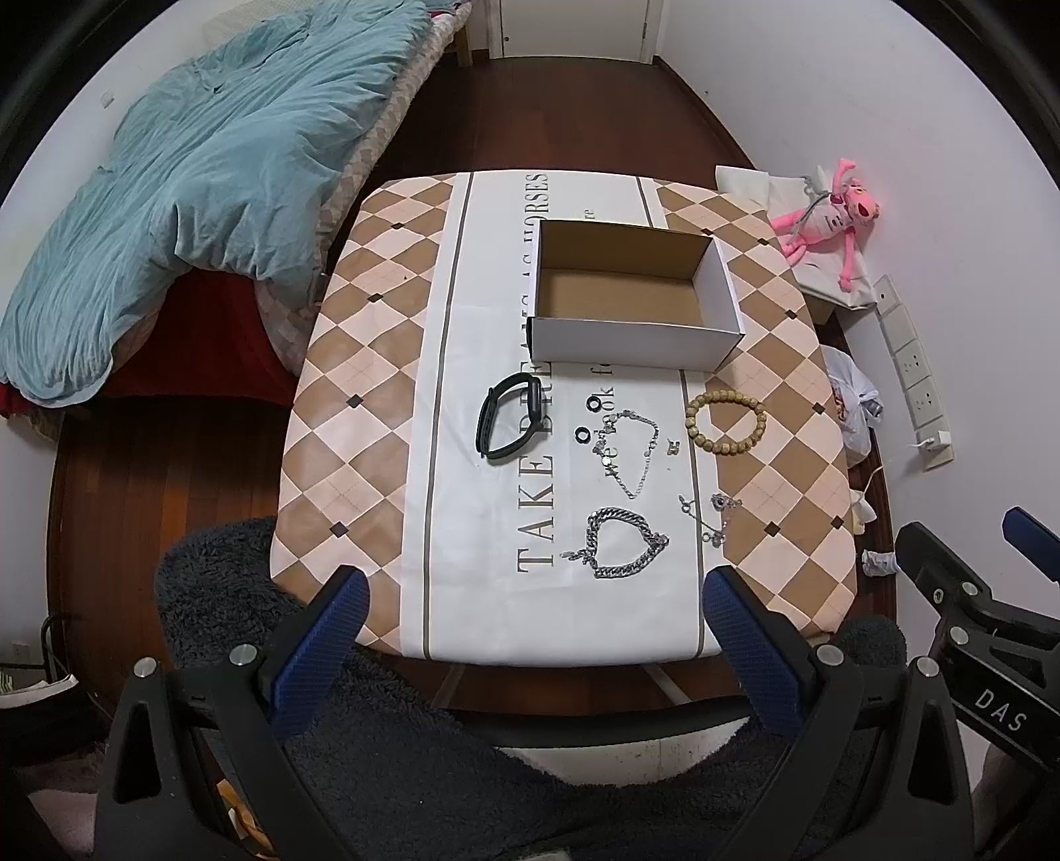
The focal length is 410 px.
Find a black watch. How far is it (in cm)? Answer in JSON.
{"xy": [487, 414], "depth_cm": 33.8}
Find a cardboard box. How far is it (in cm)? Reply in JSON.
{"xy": [616, 294], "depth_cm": 38.9}
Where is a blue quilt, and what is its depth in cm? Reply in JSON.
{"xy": [244, 216], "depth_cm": 32.3}
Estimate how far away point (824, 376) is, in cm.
36.4
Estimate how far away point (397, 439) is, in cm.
34.6
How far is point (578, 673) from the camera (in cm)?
68.2
